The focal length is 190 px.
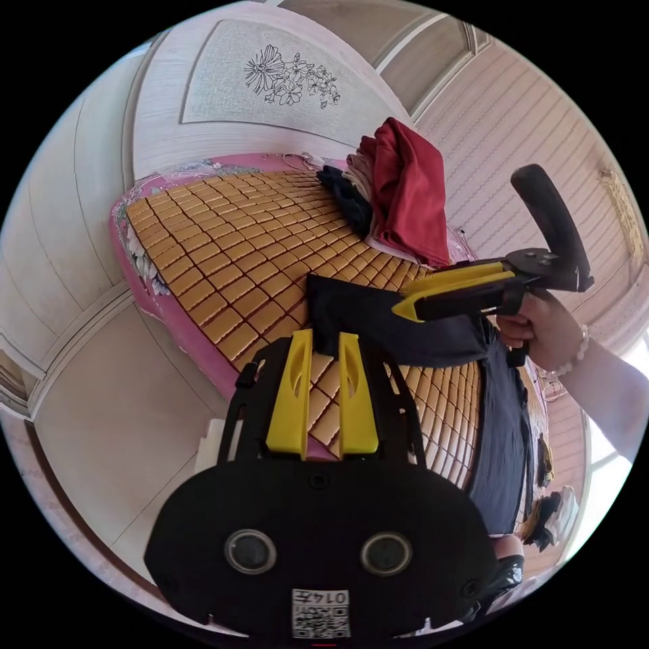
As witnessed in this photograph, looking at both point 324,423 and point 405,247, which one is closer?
point 324,423

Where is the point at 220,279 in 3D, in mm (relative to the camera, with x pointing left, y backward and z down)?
(119, -186, -56)

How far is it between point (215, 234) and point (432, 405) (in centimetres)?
37.6

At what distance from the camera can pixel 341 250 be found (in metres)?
0.308

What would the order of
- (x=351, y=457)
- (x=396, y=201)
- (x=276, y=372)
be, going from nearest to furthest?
(x=351, y=457) < (x=276, y=372) < (x=396, y=201)

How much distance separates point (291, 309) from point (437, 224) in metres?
0.392

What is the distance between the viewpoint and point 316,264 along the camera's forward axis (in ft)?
0.854

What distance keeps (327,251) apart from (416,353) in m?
0.209

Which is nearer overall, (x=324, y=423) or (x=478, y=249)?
(x=324, y=423)

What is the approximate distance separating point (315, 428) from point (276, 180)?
1.601ft

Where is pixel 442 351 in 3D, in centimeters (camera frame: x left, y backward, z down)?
(-19.5, -28.8, 3.7)

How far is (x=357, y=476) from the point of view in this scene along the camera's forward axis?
46 millimetres

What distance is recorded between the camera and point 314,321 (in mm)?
209

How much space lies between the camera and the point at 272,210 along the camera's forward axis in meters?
0.284

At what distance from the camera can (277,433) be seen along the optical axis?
63 millimetres

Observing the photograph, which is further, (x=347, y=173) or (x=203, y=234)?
(x=347, y=173)

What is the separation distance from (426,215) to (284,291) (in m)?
0.349

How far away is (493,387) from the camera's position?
13.39 inches

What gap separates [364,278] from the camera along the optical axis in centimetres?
29.6

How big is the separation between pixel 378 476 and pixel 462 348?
37.8cm

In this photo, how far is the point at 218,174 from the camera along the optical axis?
0.281 m

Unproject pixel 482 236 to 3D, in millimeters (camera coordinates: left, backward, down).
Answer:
(-1403, -1260, -844)

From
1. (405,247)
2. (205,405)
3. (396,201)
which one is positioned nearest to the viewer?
(396,201)
